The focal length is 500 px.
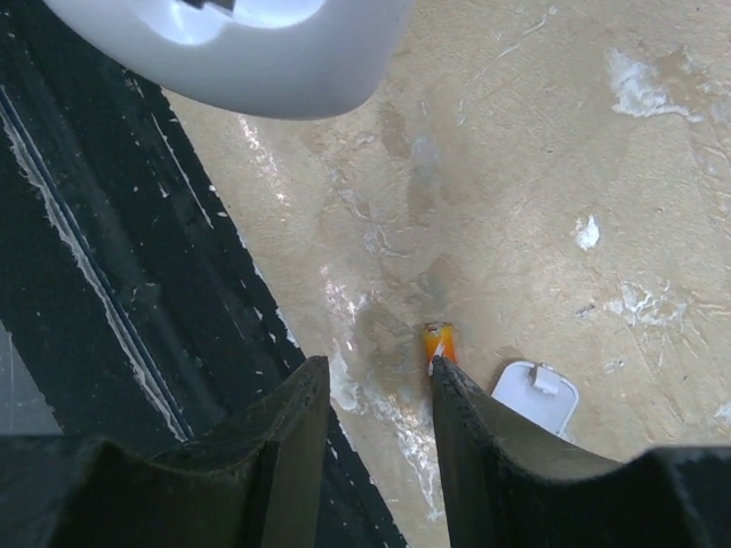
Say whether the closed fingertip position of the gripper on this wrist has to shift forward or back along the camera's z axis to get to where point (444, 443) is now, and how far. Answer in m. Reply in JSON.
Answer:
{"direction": "back", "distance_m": 0.033}

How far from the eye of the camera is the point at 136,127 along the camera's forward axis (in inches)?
7.42

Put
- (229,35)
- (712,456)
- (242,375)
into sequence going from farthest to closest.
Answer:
(242,375) > (229,35) > (712,456)

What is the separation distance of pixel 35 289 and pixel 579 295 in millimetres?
208

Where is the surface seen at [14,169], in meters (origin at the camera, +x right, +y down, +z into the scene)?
(-0.137, -0.041, 0.198)

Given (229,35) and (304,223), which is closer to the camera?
(229,35)

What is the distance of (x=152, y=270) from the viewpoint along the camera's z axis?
194 millimetres

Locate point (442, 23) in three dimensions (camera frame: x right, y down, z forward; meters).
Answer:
(0.025, -0.082, 0.161)

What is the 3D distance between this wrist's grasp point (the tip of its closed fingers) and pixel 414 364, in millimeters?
33

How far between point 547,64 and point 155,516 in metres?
0.163

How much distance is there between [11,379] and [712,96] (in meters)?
0.280

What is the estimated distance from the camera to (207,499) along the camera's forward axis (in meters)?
0.047

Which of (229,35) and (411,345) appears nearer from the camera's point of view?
(229,35)

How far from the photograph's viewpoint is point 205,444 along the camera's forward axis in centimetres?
7.9

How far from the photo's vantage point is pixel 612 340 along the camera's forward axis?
16.3 cm

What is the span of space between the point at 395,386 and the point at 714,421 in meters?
0.108

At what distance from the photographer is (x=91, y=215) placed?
19.5 cm

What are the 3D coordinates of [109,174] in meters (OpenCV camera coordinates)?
(-0.097, -0.038, 0.192)

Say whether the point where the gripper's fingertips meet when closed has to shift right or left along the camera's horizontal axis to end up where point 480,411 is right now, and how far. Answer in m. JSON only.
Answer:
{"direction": "right", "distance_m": 0.018}

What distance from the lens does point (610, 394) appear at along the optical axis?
16.5 cm

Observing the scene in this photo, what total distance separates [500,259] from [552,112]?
5.0 centimetres

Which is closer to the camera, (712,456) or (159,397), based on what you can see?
(712,456)

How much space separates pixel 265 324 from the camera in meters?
0.188

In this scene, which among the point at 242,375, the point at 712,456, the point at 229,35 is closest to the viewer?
the point at 712,456

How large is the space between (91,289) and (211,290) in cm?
5.0

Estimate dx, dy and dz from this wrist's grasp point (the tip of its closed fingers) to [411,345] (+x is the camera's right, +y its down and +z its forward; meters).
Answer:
(0.012, -0.003, 0.029)

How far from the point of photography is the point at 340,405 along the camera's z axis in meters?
0.185
